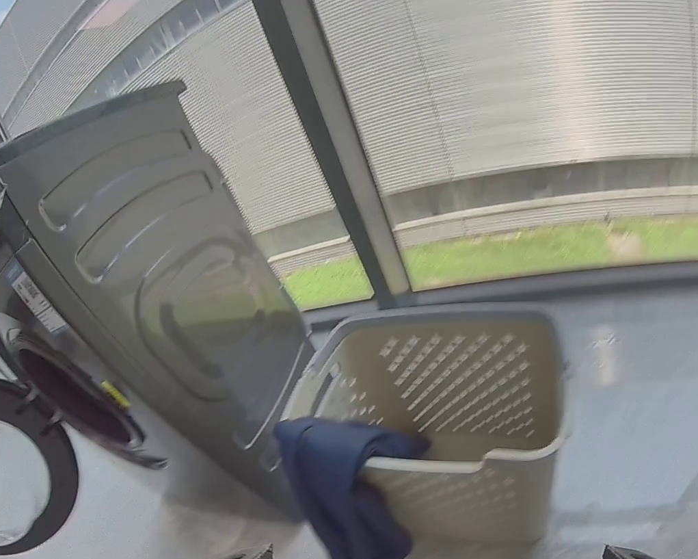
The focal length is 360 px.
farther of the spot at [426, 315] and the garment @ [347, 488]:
The spot at [426, 315]
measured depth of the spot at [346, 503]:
0.376 m
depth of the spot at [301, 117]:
0.833 m
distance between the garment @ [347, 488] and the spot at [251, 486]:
0.299 m
